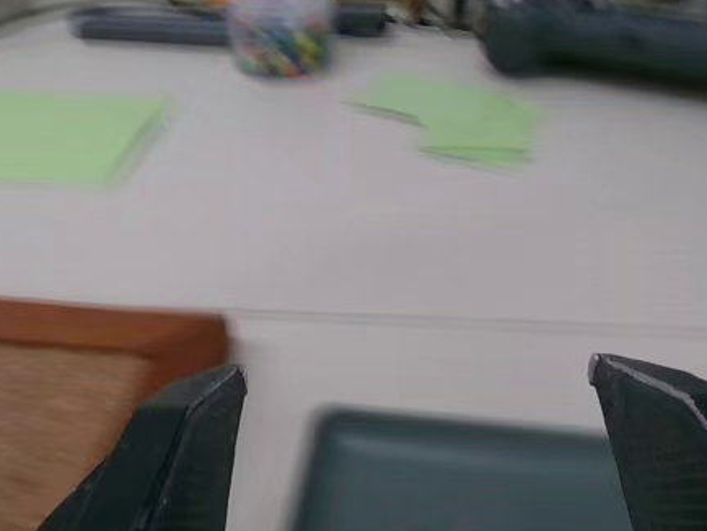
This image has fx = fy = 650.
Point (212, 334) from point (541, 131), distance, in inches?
9.7 in
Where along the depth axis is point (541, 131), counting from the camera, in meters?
0.365 m
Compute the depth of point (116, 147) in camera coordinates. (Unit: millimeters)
332 mm
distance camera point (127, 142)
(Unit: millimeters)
338 mm
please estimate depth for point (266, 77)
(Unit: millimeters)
415 mm
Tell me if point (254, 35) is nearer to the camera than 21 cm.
nope
